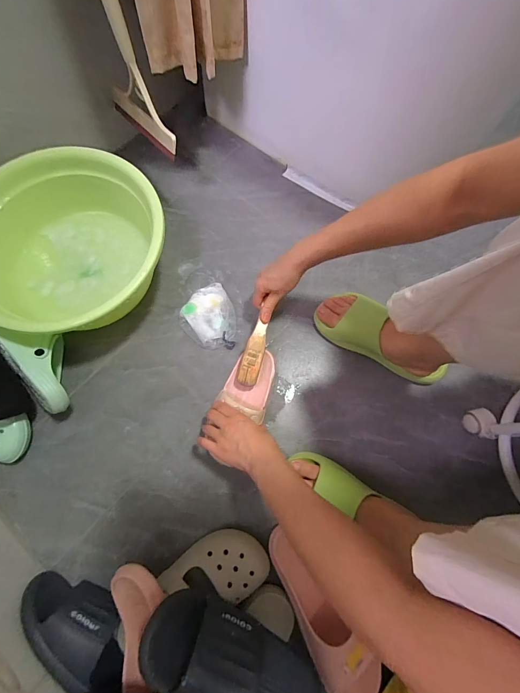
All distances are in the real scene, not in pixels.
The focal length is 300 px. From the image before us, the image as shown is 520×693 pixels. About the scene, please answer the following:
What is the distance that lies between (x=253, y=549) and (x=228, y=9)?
90.0 cm

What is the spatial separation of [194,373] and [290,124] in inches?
22.91

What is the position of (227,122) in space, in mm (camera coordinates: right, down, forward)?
(-88, -558, 794)

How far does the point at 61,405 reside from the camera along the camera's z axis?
485 millimetres

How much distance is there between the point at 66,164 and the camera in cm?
57.5

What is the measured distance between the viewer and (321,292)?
0.66m

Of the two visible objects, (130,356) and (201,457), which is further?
(130,356)

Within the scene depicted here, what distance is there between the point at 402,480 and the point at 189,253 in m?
0.63

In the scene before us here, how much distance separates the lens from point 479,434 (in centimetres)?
55.3

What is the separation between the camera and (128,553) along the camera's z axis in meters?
0.47

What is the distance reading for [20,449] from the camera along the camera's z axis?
0.49m

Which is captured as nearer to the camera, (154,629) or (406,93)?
(154,629)

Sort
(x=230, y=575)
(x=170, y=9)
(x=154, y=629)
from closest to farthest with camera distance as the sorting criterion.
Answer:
(x=154, y=629)
(x=230, y=575)
(x=170, y=9)

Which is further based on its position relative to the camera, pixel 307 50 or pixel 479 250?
pixel 479 250

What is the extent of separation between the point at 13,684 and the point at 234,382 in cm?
47.2

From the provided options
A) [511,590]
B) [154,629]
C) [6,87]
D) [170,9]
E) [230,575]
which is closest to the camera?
[511,590]

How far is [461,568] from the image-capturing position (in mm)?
194

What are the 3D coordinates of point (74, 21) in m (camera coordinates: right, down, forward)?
(-0.337, -0.581, 0.561)

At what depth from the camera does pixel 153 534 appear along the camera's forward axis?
0.49 m

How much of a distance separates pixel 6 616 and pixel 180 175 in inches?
34.47

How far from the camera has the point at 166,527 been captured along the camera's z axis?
491 millimetres

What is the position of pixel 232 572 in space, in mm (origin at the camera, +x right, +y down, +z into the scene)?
(-44, 347, 433)

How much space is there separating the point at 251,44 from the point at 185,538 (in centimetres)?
94.2
